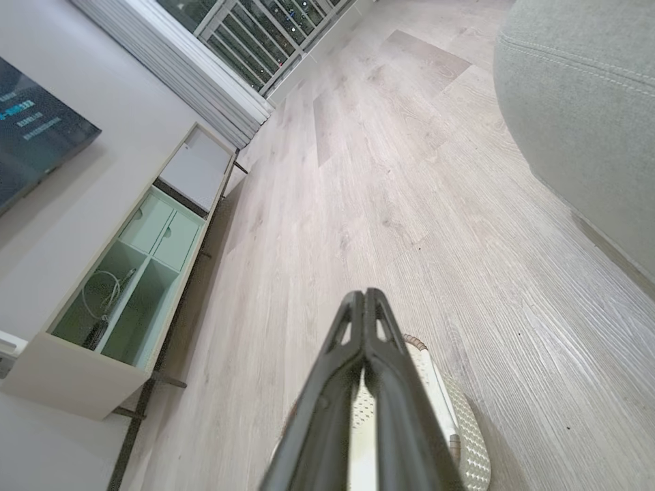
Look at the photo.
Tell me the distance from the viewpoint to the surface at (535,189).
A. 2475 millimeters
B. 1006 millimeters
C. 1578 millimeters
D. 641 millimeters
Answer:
D. 641 millimeters
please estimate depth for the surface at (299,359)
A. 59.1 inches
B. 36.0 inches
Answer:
B. 36.0 inches
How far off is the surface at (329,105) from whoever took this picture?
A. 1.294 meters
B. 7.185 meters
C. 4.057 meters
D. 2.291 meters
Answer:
D. 2.291 meters
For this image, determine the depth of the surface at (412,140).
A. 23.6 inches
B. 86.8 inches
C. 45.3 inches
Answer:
C. 45.3 inches
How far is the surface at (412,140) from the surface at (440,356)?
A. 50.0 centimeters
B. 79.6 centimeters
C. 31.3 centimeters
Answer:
B. 79.6 centimeters
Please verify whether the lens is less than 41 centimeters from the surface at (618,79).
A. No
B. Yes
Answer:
B. Yes
